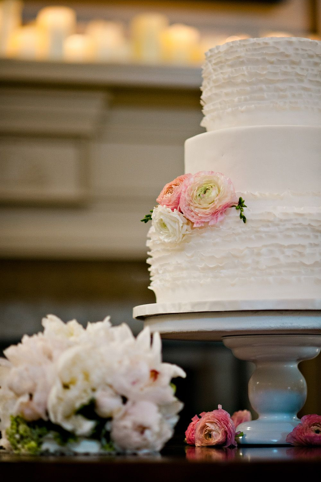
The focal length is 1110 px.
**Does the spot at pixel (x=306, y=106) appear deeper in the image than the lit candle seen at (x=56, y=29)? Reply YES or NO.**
NO

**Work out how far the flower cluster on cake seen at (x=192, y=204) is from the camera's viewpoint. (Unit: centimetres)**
108.6 centimetres

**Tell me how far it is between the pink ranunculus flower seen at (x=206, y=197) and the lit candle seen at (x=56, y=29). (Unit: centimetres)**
135.2 centimetres

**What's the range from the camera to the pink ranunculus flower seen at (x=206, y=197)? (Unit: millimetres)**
1080 millimetres

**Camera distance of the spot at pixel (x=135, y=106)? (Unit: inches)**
95.9 inches

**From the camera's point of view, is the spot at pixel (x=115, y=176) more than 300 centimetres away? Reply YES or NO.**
NO

